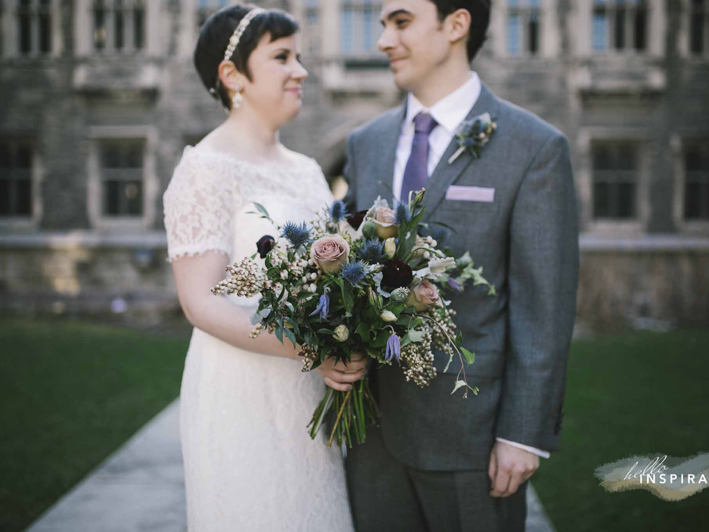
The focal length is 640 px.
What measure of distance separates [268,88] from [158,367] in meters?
6.19

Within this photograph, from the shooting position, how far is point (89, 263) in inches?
467

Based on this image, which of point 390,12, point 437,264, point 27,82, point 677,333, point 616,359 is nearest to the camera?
point 437,264

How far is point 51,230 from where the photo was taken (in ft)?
39.9

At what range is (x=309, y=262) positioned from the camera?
1694 millimetres

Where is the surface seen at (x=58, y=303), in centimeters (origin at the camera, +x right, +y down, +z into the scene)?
(-536, 67, 1173)

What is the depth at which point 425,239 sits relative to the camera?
184cm

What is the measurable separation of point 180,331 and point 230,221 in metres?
8.90

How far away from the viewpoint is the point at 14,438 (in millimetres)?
5335

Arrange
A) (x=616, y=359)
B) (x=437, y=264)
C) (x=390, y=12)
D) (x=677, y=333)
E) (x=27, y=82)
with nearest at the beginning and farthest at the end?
(x=437, y=264), (x=390, y=12), (x=616, y=359), (x=677, y=333), (x=27, y=82)

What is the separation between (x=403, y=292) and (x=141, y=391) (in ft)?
18.8

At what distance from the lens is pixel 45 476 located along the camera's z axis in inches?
180

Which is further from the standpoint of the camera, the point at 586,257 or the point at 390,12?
the point at 586,257

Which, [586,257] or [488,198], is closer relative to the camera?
[488,198]

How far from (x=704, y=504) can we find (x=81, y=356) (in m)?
7.25

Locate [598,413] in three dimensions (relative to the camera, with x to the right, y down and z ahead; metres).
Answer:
(2.26, 1.37, 5.96)

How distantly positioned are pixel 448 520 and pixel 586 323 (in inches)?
373

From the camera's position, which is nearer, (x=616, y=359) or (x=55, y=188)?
(x=616, y=359)

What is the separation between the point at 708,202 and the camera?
11812mm

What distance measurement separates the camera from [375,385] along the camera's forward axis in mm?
2282

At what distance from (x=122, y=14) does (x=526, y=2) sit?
7.49 m

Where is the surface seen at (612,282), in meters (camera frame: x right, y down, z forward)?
(4.56, 0.29, 11.31)

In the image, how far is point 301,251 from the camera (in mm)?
1755
